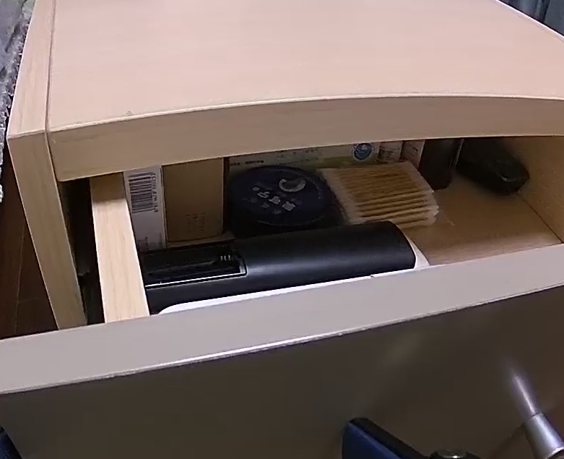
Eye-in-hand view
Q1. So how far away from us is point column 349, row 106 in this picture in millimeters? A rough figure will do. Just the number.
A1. 222

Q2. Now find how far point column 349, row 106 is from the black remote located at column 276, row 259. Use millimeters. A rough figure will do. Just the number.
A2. 89

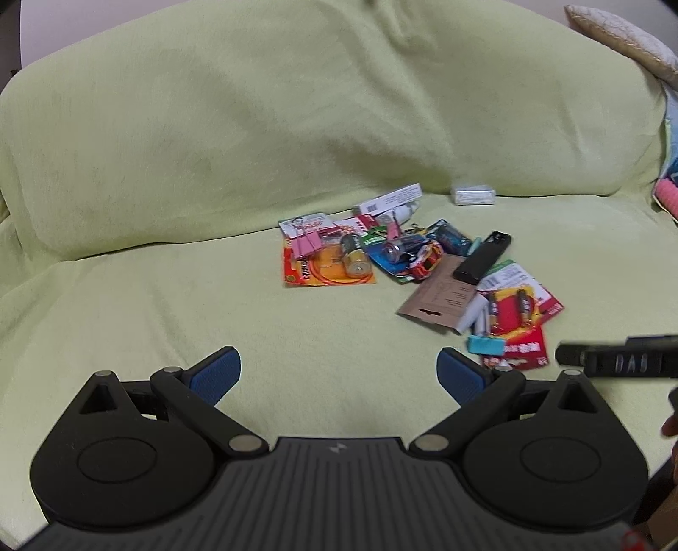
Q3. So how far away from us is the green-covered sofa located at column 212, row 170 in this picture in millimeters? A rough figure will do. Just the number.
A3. 442

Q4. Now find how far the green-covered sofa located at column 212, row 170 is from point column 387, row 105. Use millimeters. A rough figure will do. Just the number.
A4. 292

